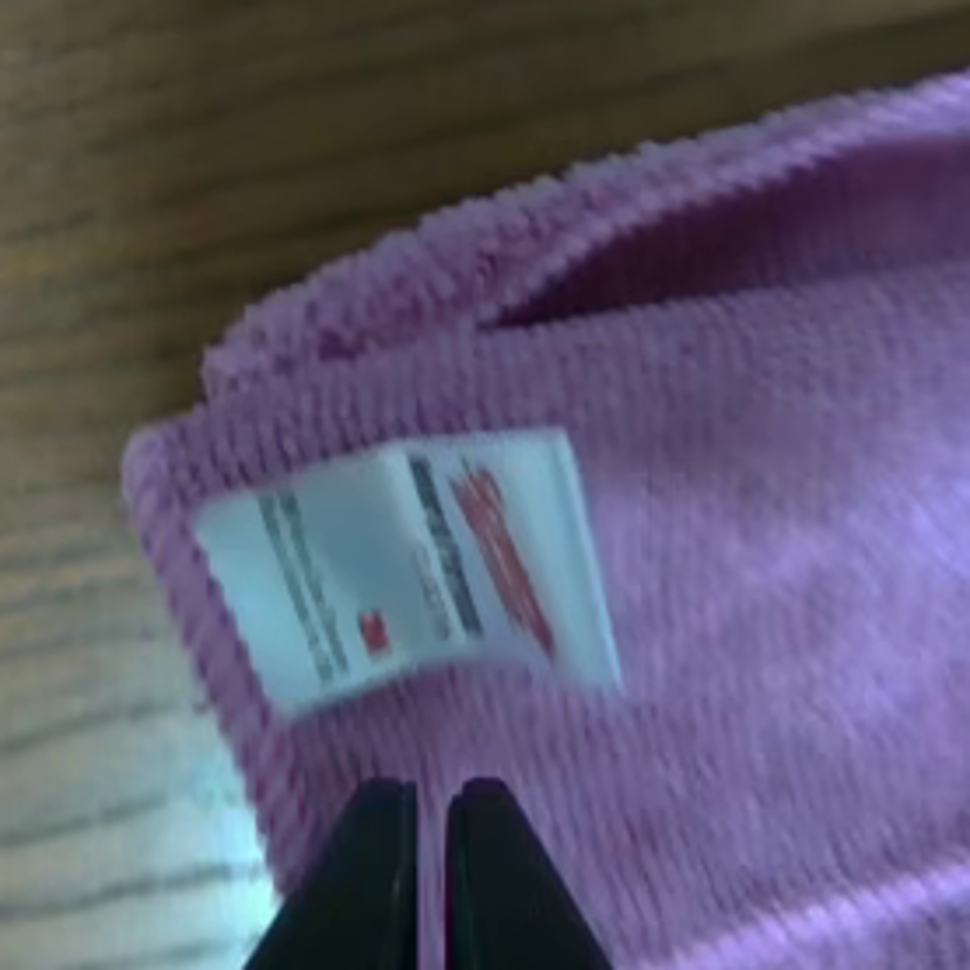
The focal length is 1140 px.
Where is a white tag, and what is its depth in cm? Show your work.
Pixel: (404, 558)
Opposite edges: (223, 588), (592, 555)
Size in the image = sqrt((592 - 223)**2 + (588 - 555)**2) = 370 px
Actual size ~ 3.7 cm
Depth = focal length * actual size / size in the image = 1140 * 3.7 / 370 = 11.4 cm
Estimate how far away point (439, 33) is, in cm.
12.3
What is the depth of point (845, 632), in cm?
11.9
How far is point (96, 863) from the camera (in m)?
0.140
